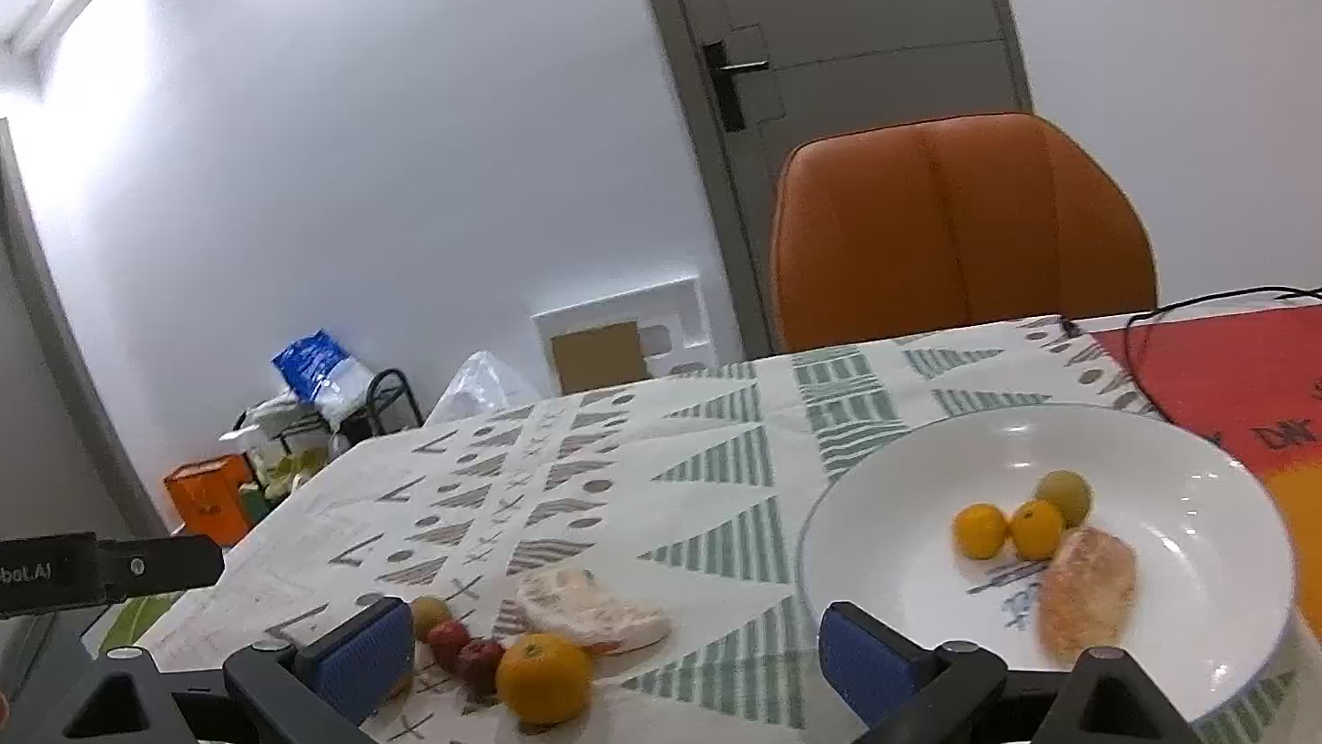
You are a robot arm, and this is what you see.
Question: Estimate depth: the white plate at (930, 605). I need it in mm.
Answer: 249

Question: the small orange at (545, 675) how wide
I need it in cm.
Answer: 3.8

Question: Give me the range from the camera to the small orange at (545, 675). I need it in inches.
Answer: 9.9

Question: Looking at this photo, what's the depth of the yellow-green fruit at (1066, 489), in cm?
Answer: 24.6

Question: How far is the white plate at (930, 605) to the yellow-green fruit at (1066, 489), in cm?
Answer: 8.2

